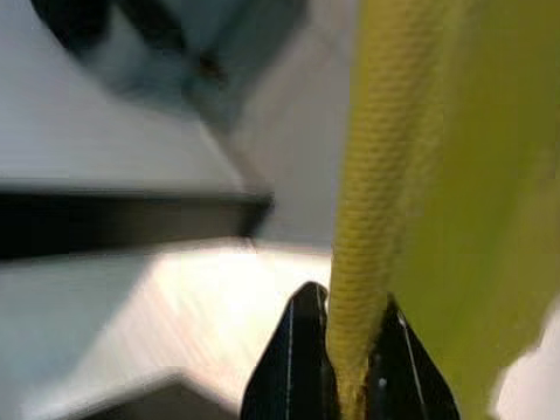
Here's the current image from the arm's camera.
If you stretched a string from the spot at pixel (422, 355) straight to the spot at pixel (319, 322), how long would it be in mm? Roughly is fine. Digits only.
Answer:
17
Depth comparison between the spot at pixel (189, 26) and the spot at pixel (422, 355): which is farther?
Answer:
spot at pixel (189, 26)
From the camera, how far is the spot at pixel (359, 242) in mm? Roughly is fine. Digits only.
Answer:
68
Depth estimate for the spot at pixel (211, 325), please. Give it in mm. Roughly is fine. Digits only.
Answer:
1171
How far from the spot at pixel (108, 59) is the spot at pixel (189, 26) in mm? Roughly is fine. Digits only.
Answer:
177
